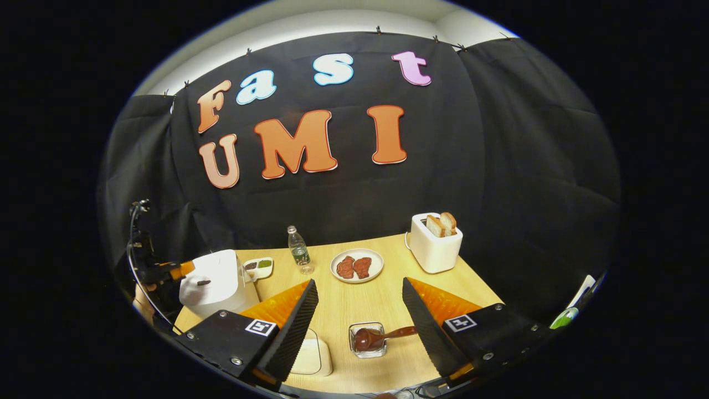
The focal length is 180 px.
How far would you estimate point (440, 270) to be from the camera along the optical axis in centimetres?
49.6

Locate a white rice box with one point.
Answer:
[311, 357]

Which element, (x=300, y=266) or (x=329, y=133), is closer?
(x=300, y=266)

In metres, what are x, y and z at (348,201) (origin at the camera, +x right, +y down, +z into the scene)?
(-0.038, -0.012, 0.828)

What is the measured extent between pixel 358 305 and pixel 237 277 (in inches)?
13.55

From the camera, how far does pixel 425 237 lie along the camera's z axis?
51.0 cm

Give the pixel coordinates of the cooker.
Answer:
(213, 280)

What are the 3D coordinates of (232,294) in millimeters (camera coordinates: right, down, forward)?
(-283, 235, 278)

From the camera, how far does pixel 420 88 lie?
2.132 ft

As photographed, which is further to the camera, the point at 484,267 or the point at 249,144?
the point at 484,267

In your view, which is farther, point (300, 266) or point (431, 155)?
point (431, 155)

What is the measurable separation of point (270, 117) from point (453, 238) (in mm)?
889

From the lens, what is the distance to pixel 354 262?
2.068 ft

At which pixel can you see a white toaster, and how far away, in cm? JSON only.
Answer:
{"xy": [433, 244], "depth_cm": 46.7}

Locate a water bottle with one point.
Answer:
[299,250]

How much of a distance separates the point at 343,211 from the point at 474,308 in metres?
0.79

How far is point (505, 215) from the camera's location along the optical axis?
66.4cm

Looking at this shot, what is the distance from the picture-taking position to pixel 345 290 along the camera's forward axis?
50.1cm

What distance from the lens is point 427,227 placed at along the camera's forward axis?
57.2 centimetres

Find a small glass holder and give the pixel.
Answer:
(366, 349)

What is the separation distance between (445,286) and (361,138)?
71.8cm

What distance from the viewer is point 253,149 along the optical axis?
69.2cm

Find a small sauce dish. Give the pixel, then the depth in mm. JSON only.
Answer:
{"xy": [259, 267], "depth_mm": 637}
